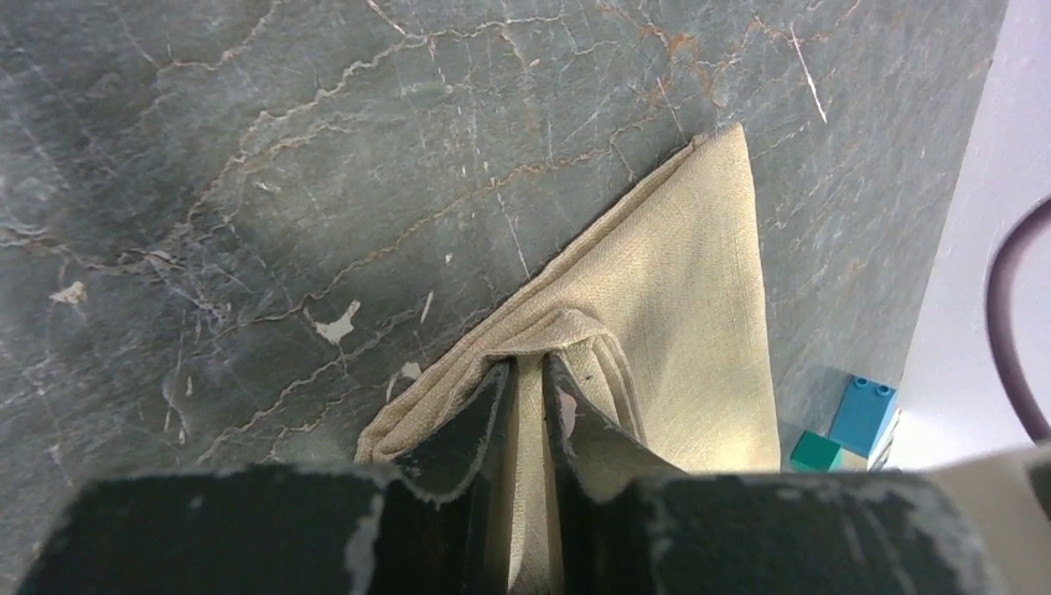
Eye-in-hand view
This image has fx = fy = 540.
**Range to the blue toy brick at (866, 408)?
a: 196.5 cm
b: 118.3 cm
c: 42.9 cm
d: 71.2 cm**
c: 42.9 cm

